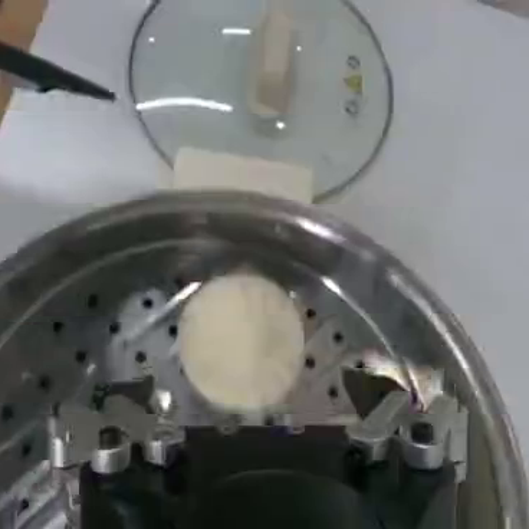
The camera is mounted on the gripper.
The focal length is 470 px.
To grasp the cream dough at [242, 328], the gripper must open about 6.9 cm.
